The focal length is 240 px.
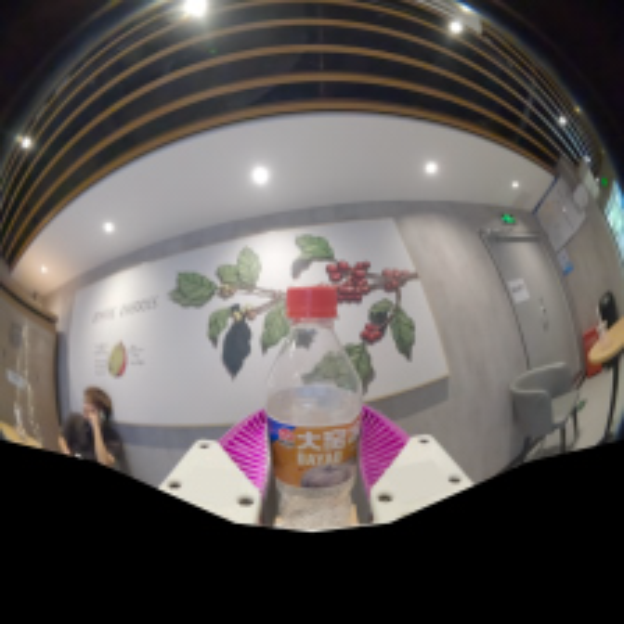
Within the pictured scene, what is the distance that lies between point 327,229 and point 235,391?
1227mm

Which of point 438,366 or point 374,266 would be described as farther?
point 374,266

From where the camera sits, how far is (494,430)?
3.877ft

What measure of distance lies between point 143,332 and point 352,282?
4.791 feet

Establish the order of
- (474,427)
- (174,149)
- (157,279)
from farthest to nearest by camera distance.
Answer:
(157,279) → (474,427) → (174,149)

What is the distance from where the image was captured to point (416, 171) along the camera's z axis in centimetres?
156.2

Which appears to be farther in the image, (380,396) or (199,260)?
(199,260)

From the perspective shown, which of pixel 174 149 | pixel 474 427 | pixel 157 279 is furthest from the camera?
pixel 157 279

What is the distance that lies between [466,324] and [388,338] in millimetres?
639

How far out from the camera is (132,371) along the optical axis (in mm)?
1280

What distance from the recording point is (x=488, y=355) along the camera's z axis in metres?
1.38

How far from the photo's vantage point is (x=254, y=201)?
1622mm

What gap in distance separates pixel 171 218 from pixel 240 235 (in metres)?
0.58

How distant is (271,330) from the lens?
1403 millimetres

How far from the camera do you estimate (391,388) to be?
4.223 feet

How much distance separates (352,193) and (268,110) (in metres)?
0.99

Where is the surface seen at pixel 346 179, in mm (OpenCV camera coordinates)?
(253, -962, 1594)

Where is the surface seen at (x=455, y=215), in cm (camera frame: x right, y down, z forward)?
(131.6, -87.3, 183.4)

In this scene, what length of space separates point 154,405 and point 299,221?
5.392 feet

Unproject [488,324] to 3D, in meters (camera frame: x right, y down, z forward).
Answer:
(1.316, 0.102, 1.463)

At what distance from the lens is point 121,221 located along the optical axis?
1.31 metres

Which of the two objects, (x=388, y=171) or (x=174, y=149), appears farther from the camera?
(x=388, y=171)

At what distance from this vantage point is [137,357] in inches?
51.80
